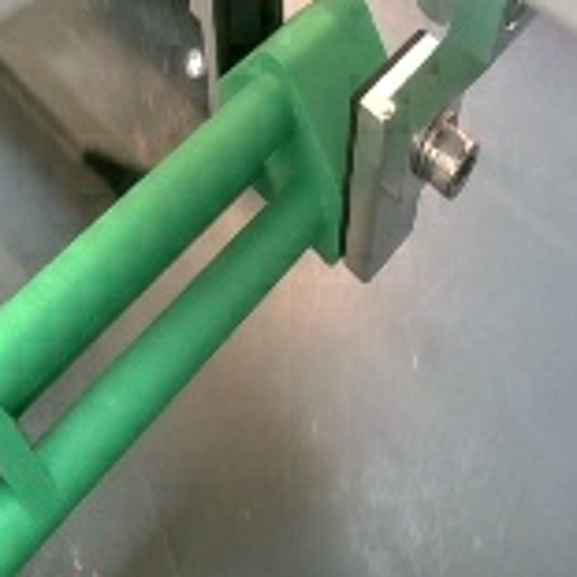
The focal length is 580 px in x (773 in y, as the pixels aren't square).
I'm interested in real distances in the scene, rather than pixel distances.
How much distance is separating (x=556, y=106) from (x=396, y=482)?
0.560 ft

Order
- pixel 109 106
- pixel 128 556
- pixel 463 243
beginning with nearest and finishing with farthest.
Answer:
pixel 128 556, pixel 463 243, pixel 109 106

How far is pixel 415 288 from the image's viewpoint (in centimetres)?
22.8

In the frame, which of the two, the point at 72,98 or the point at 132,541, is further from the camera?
the point at 72,98

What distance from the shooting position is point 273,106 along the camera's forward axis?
4.91 inches

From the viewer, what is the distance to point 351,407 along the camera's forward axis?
0.670ft

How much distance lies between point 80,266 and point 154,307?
0.117 meters

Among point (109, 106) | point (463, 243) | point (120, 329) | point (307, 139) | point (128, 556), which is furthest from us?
point (109, 106)

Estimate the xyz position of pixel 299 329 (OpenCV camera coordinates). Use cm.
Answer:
(0.4, 1.2, 21.8)

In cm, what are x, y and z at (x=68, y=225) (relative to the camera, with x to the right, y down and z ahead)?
(-9.0, -2.0, 23.7)

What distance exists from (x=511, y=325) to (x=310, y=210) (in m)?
0.120

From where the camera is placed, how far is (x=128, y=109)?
258mm

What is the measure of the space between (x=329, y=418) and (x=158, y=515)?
6.2 centimetres

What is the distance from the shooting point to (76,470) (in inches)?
4.19

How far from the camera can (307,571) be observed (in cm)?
17.9

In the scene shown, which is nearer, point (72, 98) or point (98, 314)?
point (98, 314)

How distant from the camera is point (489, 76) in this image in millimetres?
288

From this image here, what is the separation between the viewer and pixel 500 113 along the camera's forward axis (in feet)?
0.902

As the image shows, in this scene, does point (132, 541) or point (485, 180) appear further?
point (485, 180)

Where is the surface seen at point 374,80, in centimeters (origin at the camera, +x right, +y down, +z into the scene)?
(1.7, -3.1, 11.6)

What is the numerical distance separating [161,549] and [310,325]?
0.079 meters

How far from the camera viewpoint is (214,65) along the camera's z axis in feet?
0.482
